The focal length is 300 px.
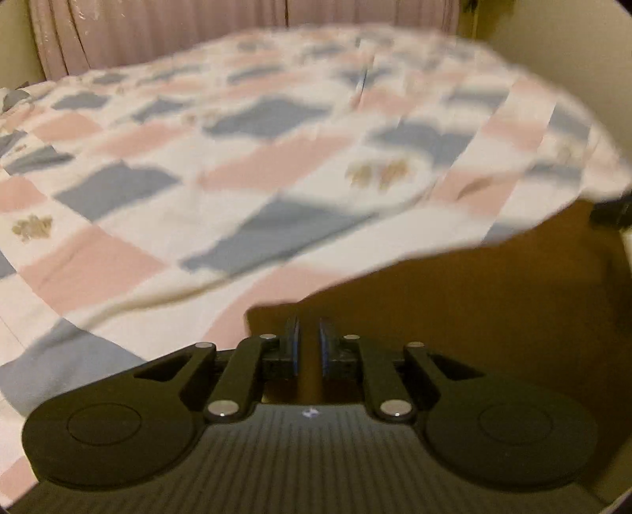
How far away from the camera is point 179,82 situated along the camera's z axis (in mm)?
628

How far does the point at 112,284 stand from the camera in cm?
25.6

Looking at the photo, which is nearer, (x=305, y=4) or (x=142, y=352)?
(x=142, y=352)

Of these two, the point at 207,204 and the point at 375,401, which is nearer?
the point at 375,401

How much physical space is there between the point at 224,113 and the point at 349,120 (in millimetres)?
234

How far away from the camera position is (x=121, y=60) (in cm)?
115.6

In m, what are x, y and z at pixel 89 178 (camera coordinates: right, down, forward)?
(-0.364, -0.124, 0.366)

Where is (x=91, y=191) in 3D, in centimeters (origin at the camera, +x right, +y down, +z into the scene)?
(-33.6, -9.7, 34.8)

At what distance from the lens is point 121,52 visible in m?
1.12

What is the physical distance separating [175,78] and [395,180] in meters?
0.70

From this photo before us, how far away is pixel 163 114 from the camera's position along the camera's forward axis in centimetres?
50.4

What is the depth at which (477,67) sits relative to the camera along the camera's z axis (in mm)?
637

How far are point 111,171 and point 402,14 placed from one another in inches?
76.73

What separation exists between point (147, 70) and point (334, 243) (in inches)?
38.19

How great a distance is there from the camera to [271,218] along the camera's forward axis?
32.0 cm

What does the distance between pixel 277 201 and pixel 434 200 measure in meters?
0.18

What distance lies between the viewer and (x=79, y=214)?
0.32m

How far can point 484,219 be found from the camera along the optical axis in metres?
0.30

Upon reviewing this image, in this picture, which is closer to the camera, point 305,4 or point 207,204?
point 207,204

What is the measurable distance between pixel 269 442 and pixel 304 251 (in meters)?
0.23

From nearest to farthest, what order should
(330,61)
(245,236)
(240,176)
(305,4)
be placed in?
(245,236)
(240,176)
(330,61)
(305,4)

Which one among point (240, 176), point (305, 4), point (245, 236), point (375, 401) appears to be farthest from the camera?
point (305, 4)

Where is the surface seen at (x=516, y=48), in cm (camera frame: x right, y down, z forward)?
(140.0, -142.2, 127.8)
